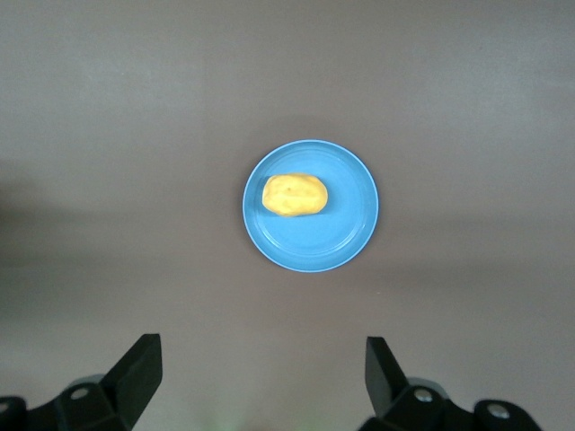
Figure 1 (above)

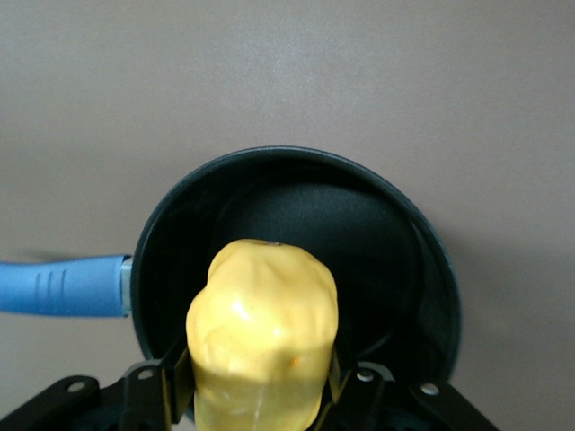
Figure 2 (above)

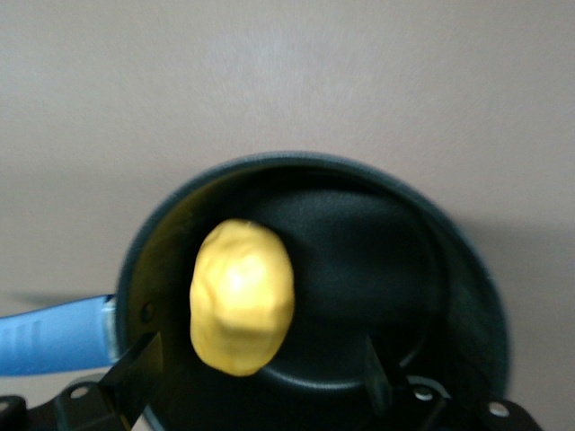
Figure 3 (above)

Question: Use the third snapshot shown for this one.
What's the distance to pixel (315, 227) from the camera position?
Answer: Maybe 22.3 cm.

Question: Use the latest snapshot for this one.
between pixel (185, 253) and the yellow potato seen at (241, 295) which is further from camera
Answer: Pixel (185, 253), I'd say.

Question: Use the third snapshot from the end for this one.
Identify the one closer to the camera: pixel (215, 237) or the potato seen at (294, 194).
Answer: The potato seen at (294, 194) is closer to the camera.

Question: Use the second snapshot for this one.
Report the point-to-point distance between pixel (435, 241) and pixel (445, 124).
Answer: Looks like 9.8 cm.

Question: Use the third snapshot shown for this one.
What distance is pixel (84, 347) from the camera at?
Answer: Roughly 15.9 cm from the viewpoint.

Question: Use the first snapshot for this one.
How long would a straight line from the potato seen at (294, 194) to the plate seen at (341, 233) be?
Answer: Straight line: 11.5 cm.

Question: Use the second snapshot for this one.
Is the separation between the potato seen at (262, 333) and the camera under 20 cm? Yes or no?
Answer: yes

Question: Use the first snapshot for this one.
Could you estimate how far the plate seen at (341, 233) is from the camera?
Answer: The camera is 54.0 cm from the plate seen at (341, 233).

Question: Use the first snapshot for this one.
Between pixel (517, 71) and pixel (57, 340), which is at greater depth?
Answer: Probably pixel (57, 340).

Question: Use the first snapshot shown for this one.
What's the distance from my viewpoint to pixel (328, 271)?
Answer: About 55.8 cm from the camera.

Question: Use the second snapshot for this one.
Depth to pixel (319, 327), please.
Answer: I'd estimate 13.0 cm.

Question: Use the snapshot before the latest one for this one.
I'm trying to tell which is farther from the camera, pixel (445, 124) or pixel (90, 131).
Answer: Pixel (90, 131) is farther.

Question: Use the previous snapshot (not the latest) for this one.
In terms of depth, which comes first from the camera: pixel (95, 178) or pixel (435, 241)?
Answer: Pixel (435, 241).

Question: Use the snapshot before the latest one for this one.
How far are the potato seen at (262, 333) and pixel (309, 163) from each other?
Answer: The distance is about 14.3 cm.

